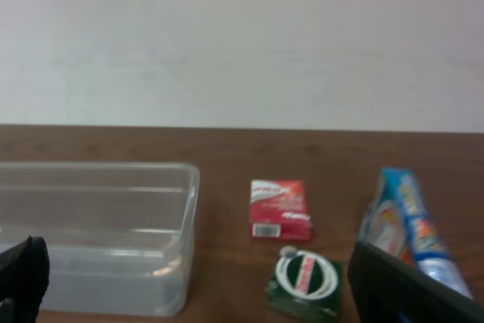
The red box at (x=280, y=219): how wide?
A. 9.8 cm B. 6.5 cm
B
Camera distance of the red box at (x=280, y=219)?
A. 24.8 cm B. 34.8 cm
B
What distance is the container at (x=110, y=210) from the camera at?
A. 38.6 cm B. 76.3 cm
A
